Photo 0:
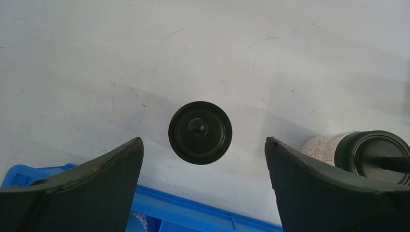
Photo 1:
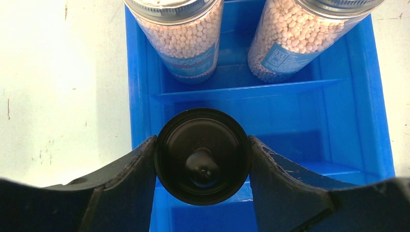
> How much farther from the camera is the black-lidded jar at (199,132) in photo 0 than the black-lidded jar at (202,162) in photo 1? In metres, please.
0.058 metres
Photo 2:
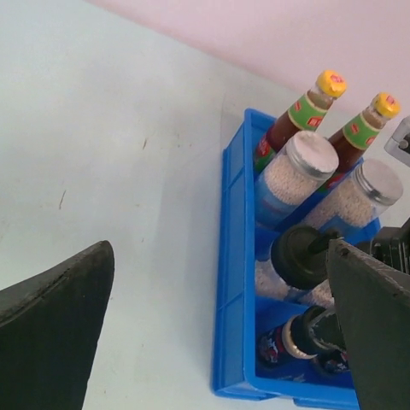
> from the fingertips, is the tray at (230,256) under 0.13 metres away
no
